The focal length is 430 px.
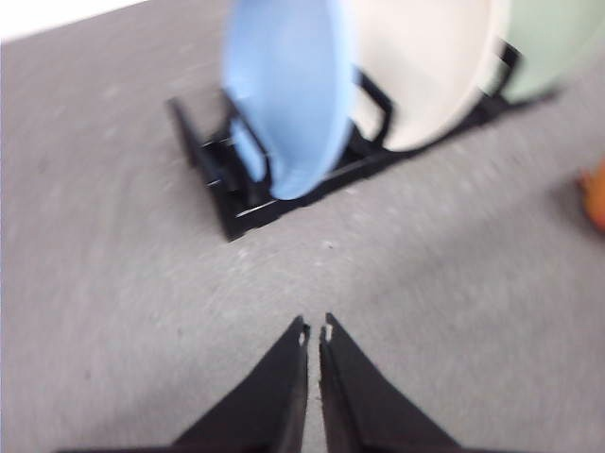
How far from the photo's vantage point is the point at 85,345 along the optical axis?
0.34 meters

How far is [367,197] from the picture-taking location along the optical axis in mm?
422

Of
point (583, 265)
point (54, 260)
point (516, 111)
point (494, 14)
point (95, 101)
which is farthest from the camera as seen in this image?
point (95, 101)

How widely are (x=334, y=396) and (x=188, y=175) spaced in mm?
396

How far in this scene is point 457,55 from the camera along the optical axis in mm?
380

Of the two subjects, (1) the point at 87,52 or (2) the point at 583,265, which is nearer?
(2) the point at 583,265

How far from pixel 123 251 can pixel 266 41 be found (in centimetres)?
23.8

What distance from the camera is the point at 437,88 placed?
0.40m

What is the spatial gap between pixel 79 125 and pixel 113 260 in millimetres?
205

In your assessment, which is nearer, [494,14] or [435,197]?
[494,14]

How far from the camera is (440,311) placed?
34.7 centimetres

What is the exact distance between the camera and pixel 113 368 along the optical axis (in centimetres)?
33.3

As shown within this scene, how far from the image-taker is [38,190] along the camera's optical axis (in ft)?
1.46

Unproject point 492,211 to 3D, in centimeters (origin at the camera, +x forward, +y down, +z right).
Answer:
(40.2, -1.3, 16.6)

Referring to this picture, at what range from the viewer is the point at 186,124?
380mm

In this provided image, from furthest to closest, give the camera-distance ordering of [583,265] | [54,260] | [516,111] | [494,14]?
[516,111]
[54,260]
[583,265]
[494,14]

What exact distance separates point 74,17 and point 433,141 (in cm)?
55.7

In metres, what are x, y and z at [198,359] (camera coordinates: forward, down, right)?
(0.336, 0.104, -0.090)

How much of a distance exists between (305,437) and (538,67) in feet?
1.35

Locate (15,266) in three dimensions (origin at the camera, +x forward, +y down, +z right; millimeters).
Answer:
(391, 37, -271)

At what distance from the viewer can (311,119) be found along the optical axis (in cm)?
36.8

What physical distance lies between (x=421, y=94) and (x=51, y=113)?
42.8 centimetres

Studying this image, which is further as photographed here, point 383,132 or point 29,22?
point 29,22
